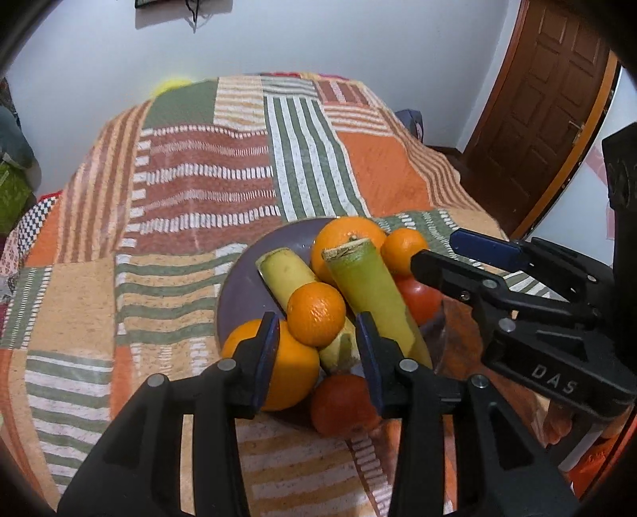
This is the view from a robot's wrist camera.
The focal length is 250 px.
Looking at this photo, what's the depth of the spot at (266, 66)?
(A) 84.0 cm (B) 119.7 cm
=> (A) 84.0 cm
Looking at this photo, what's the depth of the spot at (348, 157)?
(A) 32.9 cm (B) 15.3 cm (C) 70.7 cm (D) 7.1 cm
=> (A) 32.9 cm
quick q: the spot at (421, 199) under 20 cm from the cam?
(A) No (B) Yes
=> (A) No
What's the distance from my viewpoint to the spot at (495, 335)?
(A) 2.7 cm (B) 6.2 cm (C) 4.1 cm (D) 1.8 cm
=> (B) 6.2 cm
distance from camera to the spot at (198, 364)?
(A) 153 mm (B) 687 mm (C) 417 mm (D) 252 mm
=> (A) 153 mm
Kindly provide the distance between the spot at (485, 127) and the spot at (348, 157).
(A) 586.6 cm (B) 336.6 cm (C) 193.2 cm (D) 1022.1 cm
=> (C) 193.2 cm
